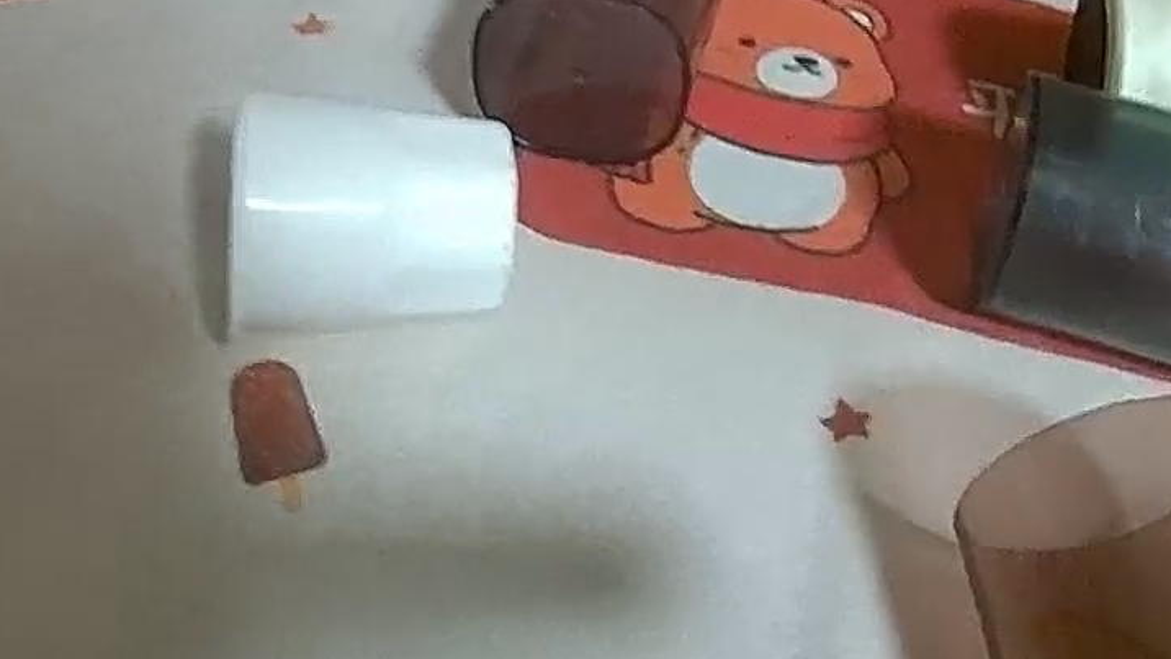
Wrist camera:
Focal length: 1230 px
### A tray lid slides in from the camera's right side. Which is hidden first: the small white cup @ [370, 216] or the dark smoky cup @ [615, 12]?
the dark smoky cup

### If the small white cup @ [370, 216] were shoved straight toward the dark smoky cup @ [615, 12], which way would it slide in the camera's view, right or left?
right

